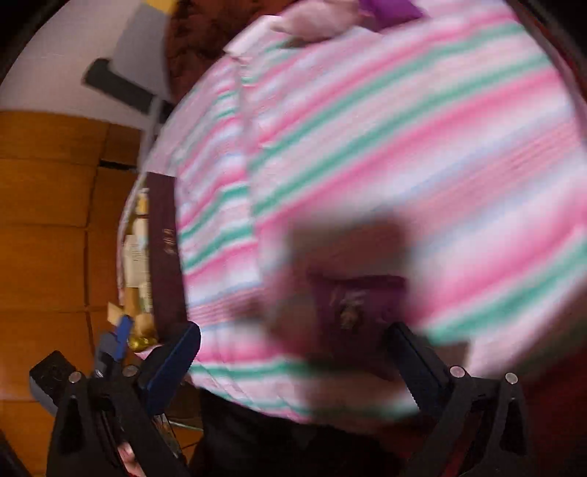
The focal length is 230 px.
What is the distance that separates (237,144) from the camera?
9.09 inches

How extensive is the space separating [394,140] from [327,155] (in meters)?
0.051

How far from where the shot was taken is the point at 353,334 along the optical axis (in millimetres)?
135

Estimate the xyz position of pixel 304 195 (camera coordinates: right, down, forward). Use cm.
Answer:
(0.9, -4.6, 16.2)

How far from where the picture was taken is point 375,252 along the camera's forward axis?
0.131 m

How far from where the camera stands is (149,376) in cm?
6.1

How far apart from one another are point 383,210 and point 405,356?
0.085 m

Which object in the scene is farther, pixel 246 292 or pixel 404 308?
pixel 246 292

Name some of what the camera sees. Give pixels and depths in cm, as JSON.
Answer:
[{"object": "blurred purple packet", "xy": [354, 304], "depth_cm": 13.6}]

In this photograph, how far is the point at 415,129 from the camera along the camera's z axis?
114 millimetres

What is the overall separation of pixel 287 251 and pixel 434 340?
120 mm

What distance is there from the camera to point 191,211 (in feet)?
0.898

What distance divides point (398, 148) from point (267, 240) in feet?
0.397

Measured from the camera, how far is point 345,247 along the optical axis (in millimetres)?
142

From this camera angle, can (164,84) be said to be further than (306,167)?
Yes

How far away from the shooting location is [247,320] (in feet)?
0.644

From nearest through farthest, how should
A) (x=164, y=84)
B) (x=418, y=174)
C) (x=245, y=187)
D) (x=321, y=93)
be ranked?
(x=418, y=174) → (x=321, y=93) → (x=245, y=187) → (x=164, y=84)

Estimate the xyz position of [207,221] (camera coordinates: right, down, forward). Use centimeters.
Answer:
(-9.8, -4.3, 24.5)
